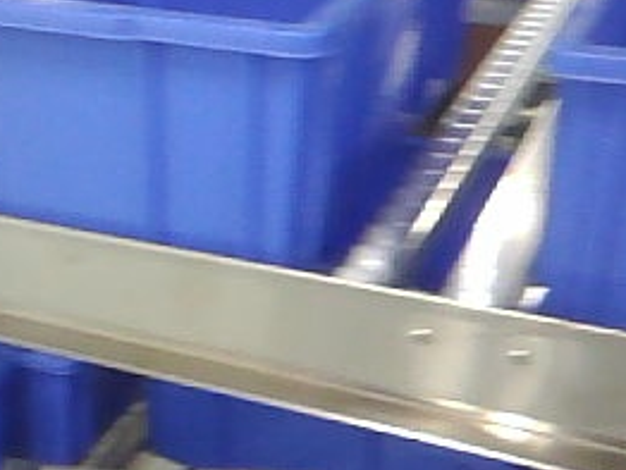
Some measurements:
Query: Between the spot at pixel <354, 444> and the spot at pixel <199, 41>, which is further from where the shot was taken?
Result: the spot at pixel <354, 444>
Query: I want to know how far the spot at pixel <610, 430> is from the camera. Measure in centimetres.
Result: approximately 71.4 centimeters
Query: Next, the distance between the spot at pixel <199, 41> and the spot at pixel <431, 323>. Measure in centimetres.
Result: approximately 22.2 centimeters
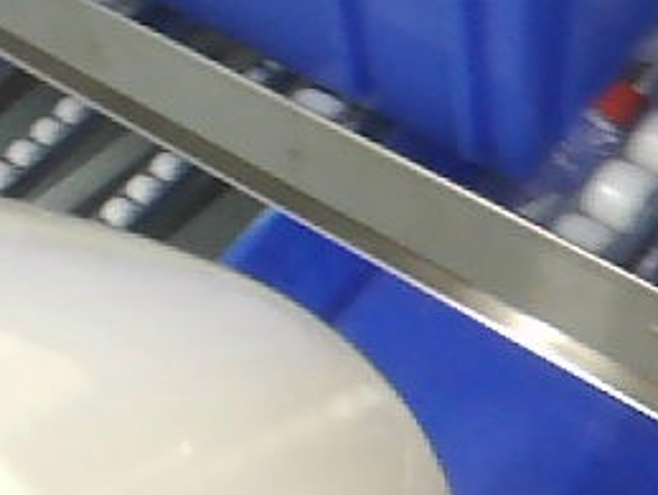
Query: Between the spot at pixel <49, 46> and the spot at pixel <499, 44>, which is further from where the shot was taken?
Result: the spot at pixel <49, 46>
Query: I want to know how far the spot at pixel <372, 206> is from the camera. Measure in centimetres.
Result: approximately 54.2 centimeters
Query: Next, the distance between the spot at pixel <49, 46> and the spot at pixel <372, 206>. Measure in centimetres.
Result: approximately 18.6 centimeters
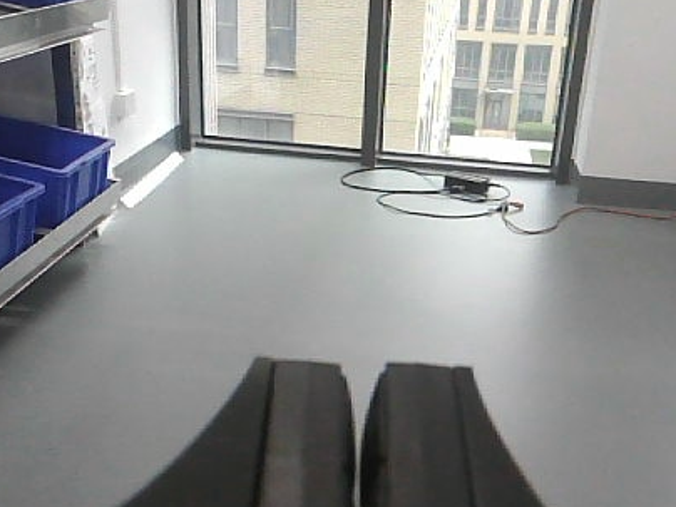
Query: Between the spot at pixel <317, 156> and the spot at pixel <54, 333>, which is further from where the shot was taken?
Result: the spot at pixel <317, 156>
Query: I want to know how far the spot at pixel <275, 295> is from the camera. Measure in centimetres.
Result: approximately 229.1 centimeters
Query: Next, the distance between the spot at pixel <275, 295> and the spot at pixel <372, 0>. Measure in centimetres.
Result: approximately 156.2 centimeters
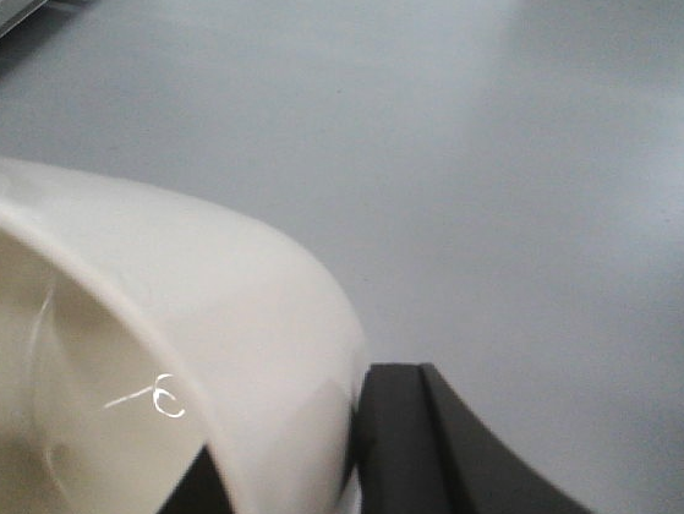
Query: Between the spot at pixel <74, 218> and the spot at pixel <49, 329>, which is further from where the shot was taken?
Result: the spot at pixel <49, 329>
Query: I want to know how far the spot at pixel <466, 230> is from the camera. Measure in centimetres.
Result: approximately 146.0 centimeters
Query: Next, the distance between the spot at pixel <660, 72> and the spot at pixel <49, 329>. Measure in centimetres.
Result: approximately 204.9 centimeters
